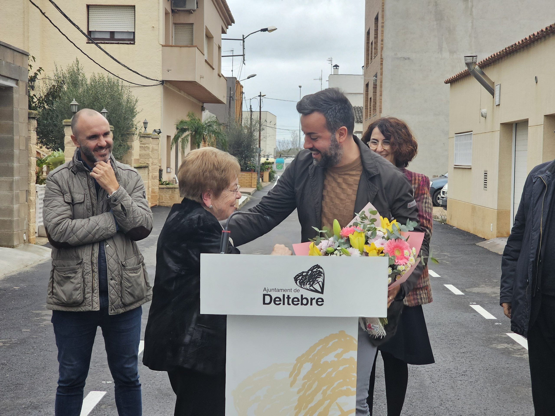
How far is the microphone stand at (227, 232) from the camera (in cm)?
252.0
